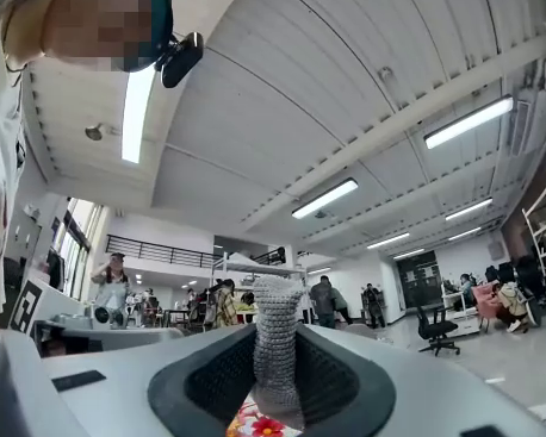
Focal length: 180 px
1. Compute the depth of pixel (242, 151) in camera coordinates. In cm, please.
about 231.4 centimeters
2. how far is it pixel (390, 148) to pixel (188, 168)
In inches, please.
about 114.8 inches
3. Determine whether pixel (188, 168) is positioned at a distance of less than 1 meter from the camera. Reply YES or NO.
NO
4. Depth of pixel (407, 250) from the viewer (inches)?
about 183.7 inches
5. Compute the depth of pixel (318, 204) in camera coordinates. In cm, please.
about 278.7 centimeters
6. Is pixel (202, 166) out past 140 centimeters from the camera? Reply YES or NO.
YES
